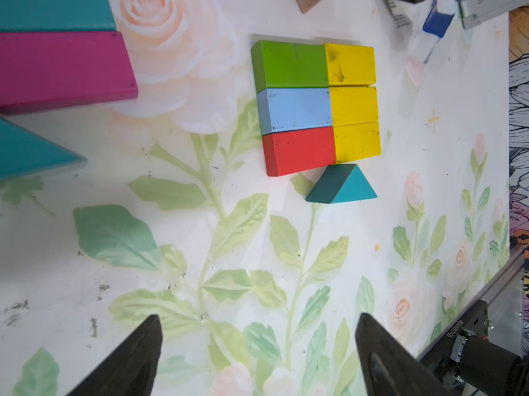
Operator: As viewed from the wrist camera, by how much is the teal block @ (26, 8) above or below the gripper's line? Use mm.
Robot: 110 mm up
Operator: Determine how far the end effector tips are from the green block @ (290, 66). Use mm.
Robot: 164 mm
Operator: How far must the fingertips go to be at the magenta block @ (47, 67)? Use mm.
Robot: 147 mm
Operator: The red block @ (298, 150) sideways from the fingers: how far? Use mm.
Robot: 28 mm to the right
Operator: What forward distance along the gripper's pointing direction separates the fingertips from the teal block @ (26, 8)? Use mm.
Robot: 68 mm
Operator: Is my end effector aligned on the light blue block @ (295, 110) inside 40 mm?
Robot: no
Operator: to point at the small teal triangle how must the gripper move in left right and up down
Use mm.
Robot: 69 mm to the right; 7 mm up
Operator: How much further along its pointing direction must the tool tip go to reach the level of the small teal triangle? Use mm.
Robot: 111 mm
